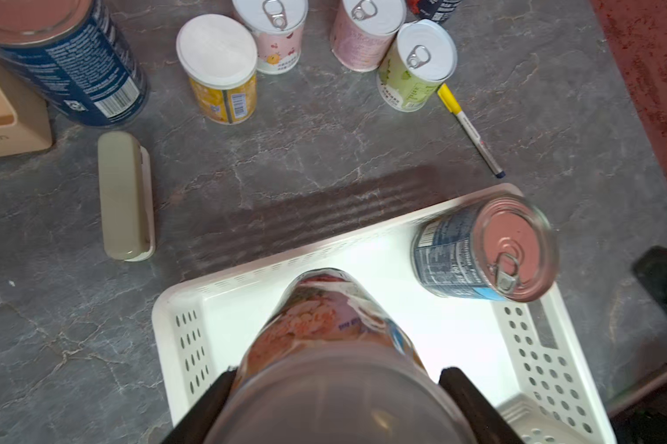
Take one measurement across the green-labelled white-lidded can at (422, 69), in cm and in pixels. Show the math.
Real size ≈ 7.1 cm
Edge pixels: (388, 51), (444, 81)
Apparent size = √((444 - 388)² + (81 - 51)²) = 64 px
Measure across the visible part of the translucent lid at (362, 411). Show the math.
Real size ≈ 5.2 cm
Edge pixels: (222, 411), (459, 411)
Apparent size = 459 - 222 = 237 px
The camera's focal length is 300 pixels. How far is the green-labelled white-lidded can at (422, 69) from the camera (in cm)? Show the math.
Depth = focal length · real size / apparent size = 300 · 7.1 / 64 = 33.3 cm
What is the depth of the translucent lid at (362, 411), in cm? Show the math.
Depth = focal length · real size / apparent size = 300 · 5.2 / 237 = 6.6 cm
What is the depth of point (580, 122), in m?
0.461
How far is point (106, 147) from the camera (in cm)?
25.2
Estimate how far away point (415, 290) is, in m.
0.338
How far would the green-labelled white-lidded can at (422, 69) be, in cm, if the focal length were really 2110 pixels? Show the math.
Depth = focal length · real size / apparent size = 2110 · 7.1 / 64 = 234.1 cm
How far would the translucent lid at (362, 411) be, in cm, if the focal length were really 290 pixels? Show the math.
Depth = focal length · real size / apparent size = 290 · 5.2 / 237 = 6.4 cm
